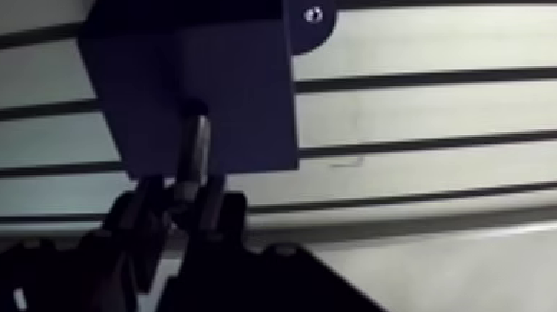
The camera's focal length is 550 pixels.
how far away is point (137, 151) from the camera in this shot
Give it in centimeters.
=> about 22.1cm
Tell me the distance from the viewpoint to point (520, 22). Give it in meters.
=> about 0.257m
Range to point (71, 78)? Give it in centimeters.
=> about 28.3cm
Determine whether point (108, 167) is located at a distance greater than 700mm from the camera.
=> no
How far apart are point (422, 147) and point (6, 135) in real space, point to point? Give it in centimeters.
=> about 25.7cm
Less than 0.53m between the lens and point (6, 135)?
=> yes
